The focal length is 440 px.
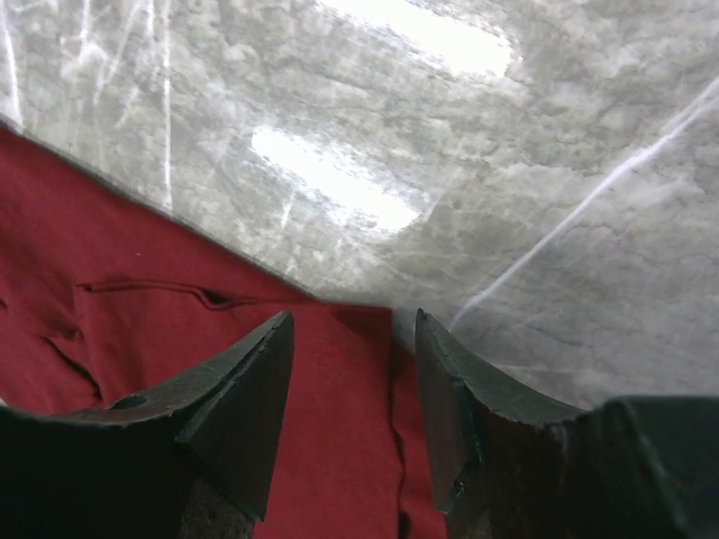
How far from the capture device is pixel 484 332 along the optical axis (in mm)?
150

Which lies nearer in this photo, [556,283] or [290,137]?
[556,283]

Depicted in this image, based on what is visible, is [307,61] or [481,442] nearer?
[481,442]

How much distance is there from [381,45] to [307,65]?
0.028 metres

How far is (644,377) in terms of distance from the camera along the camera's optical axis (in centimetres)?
13.1

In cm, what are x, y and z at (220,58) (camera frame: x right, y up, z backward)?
(-5.4, 7.6, -16.0)

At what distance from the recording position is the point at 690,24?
9.9 centimetres

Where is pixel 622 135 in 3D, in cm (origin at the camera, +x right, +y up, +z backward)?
(6.5, 3.4, -11.2)

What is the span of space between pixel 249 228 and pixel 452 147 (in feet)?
0.299

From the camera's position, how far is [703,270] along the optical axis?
114 mm

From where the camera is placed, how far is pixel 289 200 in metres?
0.168

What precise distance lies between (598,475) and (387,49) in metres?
0.127

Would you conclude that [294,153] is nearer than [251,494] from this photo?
No

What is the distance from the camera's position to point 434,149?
0.136 meters

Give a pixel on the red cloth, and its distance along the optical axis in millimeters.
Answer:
(170,326), 211 millimeters

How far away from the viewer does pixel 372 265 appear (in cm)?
16.1

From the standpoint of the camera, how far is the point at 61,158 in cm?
22.3

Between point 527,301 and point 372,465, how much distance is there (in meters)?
0.094
